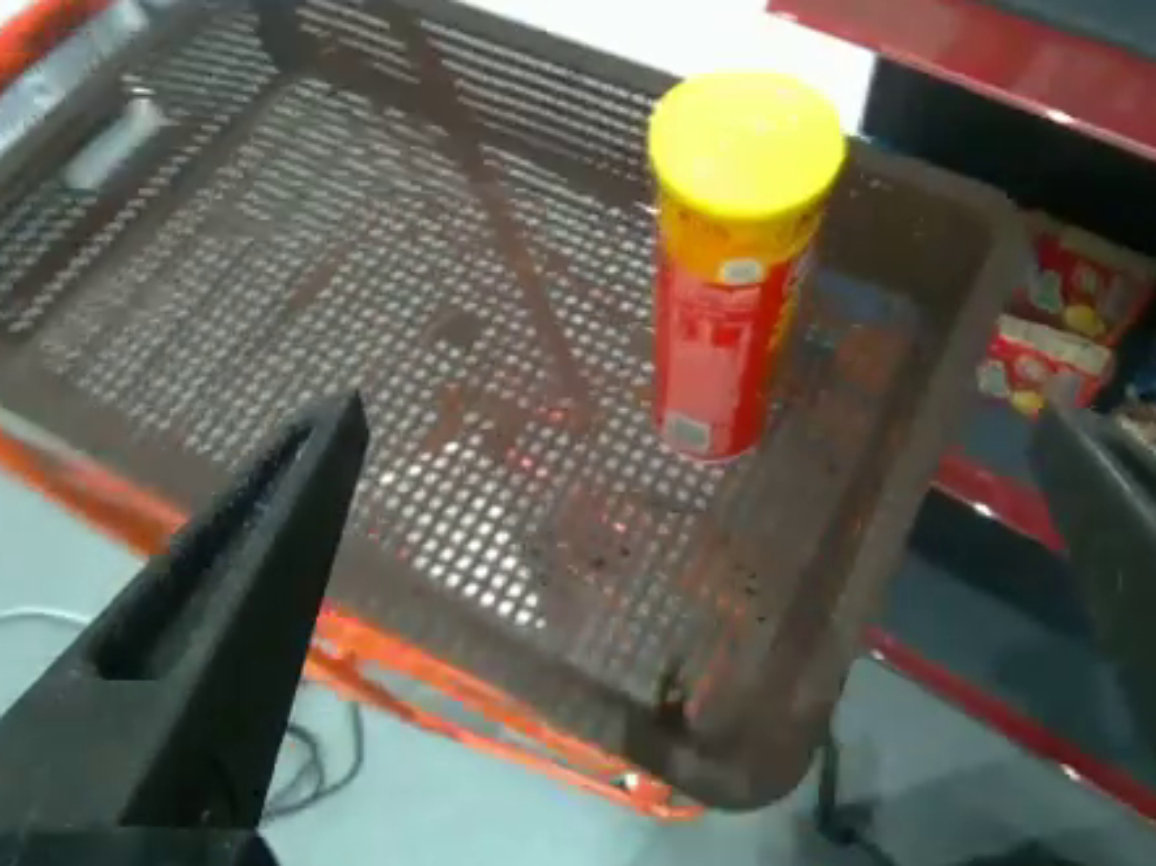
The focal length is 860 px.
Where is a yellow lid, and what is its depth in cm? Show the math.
Position in the image: (744, 129)
Opposite edges: (649, 146), (843, 146)
Size in the image = 843 − 649 = 194 px
True size ≈ 7.4 cm
Depth = focal length × true size / size in the image = 860 × 7.4 / 194 = 32.8 cm
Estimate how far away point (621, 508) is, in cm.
50.3
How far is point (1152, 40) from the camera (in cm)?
46.0
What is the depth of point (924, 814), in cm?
109.2
